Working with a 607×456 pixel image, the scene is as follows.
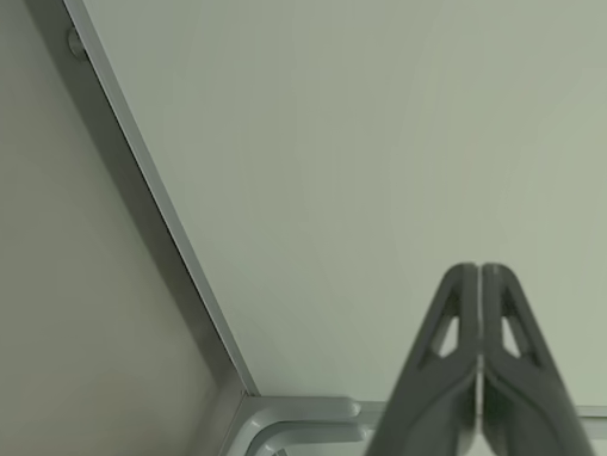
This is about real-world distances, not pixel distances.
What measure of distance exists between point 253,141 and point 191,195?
114 mm

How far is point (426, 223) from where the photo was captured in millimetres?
646

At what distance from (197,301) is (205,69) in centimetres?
41.8

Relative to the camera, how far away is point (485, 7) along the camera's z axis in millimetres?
495

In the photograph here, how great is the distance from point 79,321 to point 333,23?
0.437 meters

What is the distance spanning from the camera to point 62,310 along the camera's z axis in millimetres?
706

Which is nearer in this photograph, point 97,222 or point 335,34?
point 335,34

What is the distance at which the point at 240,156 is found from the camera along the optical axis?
0.673 meters

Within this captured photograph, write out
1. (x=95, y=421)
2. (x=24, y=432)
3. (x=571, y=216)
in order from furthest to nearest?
1. (x=95, y=421)
2. (x=24, y=432)
3. (x=571, y=216)

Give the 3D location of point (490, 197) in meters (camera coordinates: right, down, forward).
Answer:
(0.198, -0.034, 0.600)

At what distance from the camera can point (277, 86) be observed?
608mm

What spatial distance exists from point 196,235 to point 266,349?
0.198m

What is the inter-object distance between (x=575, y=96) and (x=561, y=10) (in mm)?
80

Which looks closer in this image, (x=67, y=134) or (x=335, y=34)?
(x=335, y=34)

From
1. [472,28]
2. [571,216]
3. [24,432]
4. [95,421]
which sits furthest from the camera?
[95,421]

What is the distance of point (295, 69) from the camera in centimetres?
59.2

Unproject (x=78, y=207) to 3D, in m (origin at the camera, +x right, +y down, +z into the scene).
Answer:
(-0.244, -0.023, 0.734)

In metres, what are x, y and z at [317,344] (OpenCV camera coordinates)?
(0.021, 0.159, 0.815)

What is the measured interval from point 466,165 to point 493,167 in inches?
1.09

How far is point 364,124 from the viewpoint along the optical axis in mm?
601

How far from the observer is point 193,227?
2.479 ft

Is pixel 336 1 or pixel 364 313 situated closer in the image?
pixel 336 1

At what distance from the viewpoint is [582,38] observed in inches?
18.70
